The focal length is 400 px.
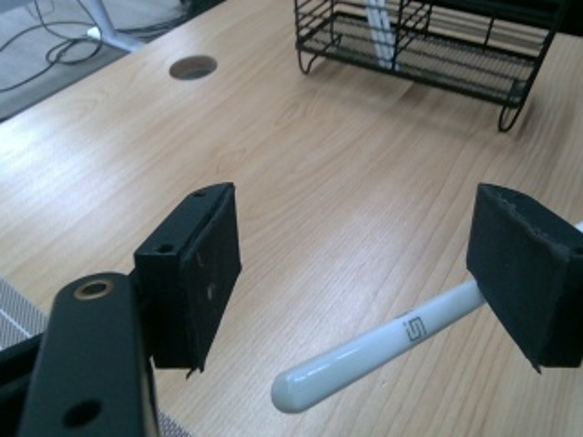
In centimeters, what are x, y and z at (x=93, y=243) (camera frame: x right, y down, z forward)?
(-13.0, 1.6, 27.5)

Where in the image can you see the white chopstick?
(372,352)

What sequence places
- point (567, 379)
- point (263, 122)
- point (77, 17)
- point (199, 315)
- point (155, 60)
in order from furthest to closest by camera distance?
point (77, 17)
point (155, 60)
point (263, 122)
point (567, 379)
point (199, 315)

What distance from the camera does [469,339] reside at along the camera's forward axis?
20.3 centimetres

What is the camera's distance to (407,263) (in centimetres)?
23.7

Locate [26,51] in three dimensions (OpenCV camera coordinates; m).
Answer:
(-1.183, -0.750, 1.887)

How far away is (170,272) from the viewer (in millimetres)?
73

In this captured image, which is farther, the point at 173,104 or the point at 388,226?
the point at 173,104

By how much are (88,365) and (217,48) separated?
437 mm

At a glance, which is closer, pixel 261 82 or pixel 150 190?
pixel 150 190

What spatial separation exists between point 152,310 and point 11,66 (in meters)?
2.19

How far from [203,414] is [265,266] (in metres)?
0.09

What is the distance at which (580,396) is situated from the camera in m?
0.18

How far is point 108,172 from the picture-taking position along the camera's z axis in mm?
320

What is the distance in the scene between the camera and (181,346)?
7.8 centimetres

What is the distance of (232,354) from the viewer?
0.700ft

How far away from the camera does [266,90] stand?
37.6 centimetres

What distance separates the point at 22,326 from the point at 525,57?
418 mm
